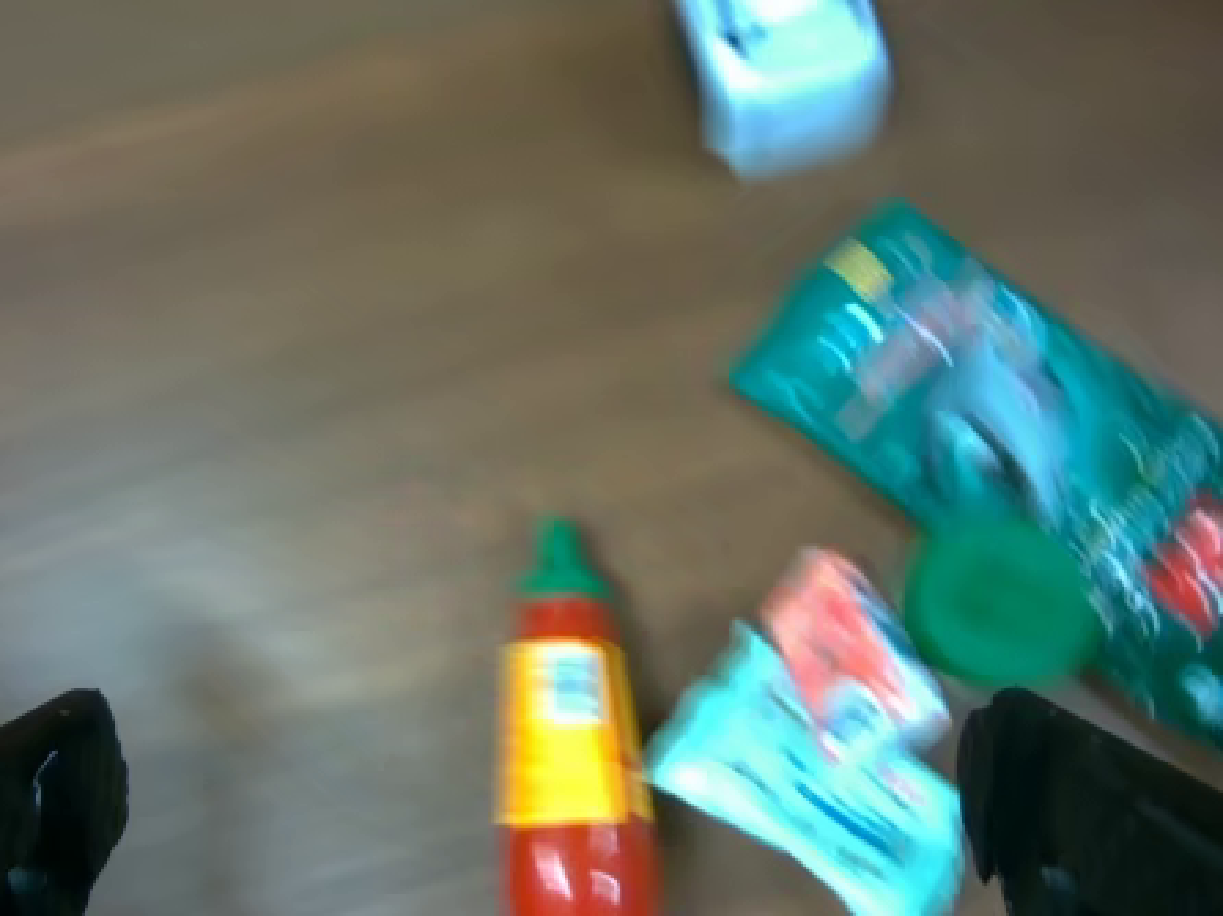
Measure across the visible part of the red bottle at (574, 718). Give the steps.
Real span ≈ 5.5 cm
Opposite edges: (499, 723), (631, 715)
Apparent span = √((631 - 499)² + (723 - 715)²) = 132 px
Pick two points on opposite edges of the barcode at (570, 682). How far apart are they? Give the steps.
Real span ≈ 3.1 cm
Opposite edges: (570, 648), (570, 725)
Apparent span = 725 - 648 = 77 px
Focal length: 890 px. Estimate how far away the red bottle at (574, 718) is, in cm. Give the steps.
Distance from the camera = focal length · real span / apparent span = 890 · 5.5 / 132 = 37.1 cm
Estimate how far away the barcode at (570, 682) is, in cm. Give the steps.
Distance from the camera = focal length · real span / apparent span = 890 · 3.1 / 77 = 35.8 cm
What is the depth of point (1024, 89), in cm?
51.4
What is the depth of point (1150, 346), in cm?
45.3
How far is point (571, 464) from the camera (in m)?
0.454
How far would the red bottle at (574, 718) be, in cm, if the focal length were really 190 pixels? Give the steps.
Distance from the camera = focal length · real span / apparent span = 190 · 5.5 / 132 = 7.9 cm
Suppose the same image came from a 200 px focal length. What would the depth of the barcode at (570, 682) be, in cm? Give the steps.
Distance from the camera = focal length · real span / apparent span = 200 · 3.1 / 77 = 8.1 cm
